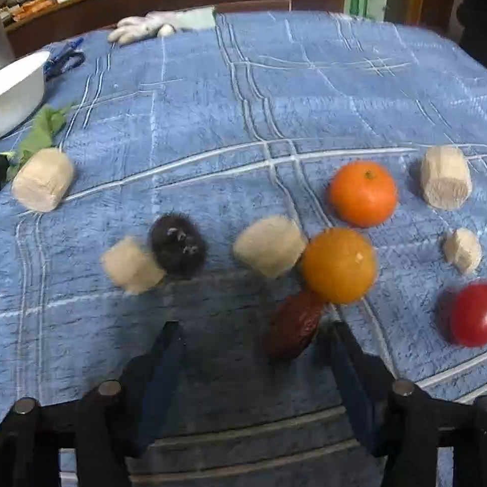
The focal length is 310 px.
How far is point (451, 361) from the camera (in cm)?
11.2
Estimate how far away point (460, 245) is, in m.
0.13
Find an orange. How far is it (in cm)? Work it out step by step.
Location: (339, 264)
Endpoints: (309, 240), (369, 289)
Span in pixels = sqrt((369 - 309)**2 + (289 - 240)**2) = 77 px
True span ~ 3.2 cm
Depth = focal length * true span / span in pixels = 310 * 3.2 / 77 = 12.9 cm
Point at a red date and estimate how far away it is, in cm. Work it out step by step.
Location: (292, 325)
Endpoints: (272, 360), (313, 294)
Span in pixels = sqrt((313 - 272)**2 + (360 - 294)**2) = 78 px
True span ~ 3.0 cm
Depth = focal length * true span / span in pixels = 310 * 3.0 / 78 = 11.9 cm
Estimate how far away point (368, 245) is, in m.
0.12
